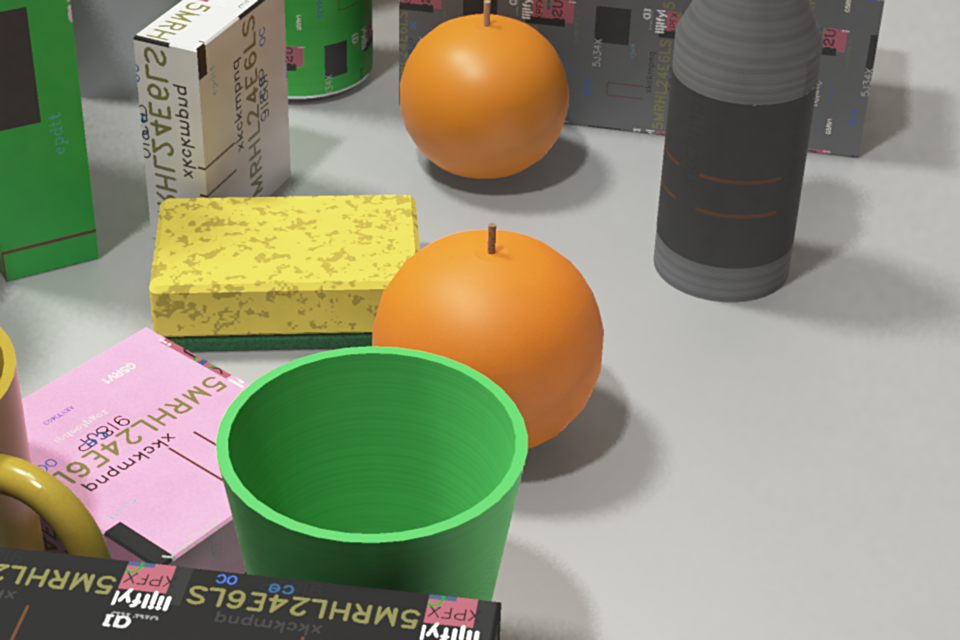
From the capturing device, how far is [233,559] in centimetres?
52.2

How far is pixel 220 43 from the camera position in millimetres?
648

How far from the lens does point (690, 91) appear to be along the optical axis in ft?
2.06

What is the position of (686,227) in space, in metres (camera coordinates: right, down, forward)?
(0.075, -0.033, 0.655)

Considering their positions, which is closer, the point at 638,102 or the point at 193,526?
the point at 193,526

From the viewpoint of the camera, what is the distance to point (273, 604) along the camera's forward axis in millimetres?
428

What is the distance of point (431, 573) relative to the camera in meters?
0.44

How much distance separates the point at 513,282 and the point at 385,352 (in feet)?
0.24

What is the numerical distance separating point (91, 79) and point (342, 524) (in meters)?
0.33

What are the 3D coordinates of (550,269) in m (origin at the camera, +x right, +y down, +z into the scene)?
(0.022, -0.016, 0.562)

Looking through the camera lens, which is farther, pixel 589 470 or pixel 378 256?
pixel 378 256

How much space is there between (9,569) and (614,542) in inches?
7.74

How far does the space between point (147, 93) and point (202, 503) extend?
195mm

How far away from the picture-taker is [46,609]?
0.42 metres

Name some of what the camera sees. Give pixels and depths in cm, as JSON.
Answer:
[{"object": "sponge", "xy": [277, 269], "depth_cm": 62.6}]

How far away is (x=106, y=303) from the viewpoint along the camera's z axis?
2.146 ft

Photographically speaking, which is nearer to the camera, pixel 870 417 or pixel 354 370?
pixel 354 370

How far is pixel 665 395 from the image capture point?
61.8cm
